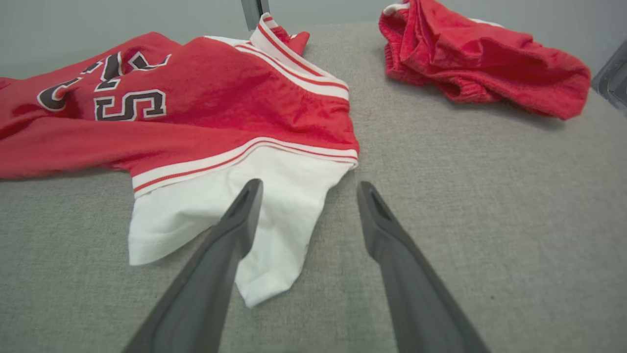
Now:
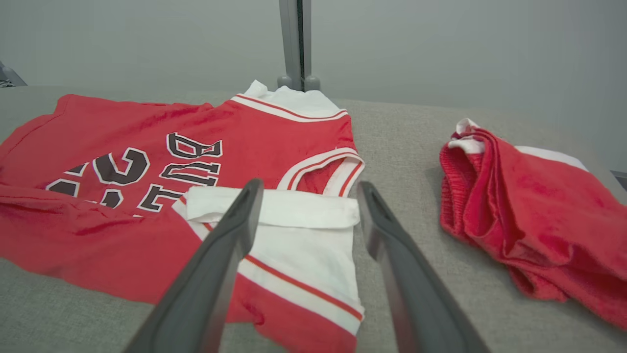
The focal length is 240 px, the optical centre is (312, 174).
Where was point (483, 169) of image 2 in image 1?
[410, 17]
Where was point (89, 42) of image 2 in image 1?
[50, 32]
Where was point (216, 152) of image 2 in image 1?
hidden
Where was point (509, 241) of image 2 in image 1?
[432, 51]
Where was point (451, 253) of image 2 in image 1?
[397, 91]
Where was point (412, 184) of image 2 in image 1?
[361, 58]
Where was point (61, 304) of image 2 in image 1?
[62, 174]
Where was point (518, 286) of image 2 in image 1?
[452, 98]
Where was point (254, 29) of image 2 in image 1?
out of view
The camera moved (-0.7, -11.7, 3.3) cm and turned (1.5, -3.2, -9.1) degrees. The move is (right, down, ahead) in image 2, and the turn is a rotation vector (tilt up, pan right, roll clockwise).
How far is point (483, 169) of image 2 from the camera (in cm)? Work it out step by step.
Same point in image 1: (410, 17)
Lens distortion: small
Corrected for the turn = (410, 17) rotated by (-1.5, 3.2, 9.1) degrees = (448, 40)
Parallax in y = 40 - 169 = -129 px
Pixels from centre = 40 - 174 = -134 px
Depth = (focal length * move down - pixels from centre * move ahead) / parallax = (240 * (-11.7) - (-134) * 3.3) / (-129) = (-2808 - (-442.2)) / (-129) = -2365.8 / (-129) = 18.3 cm
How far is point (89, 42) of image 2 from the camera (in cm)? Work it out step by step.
Same point in image 1: (50, 32)
Lens distortion: too large to triangulate
Depth by eye ~ 61.0 cm
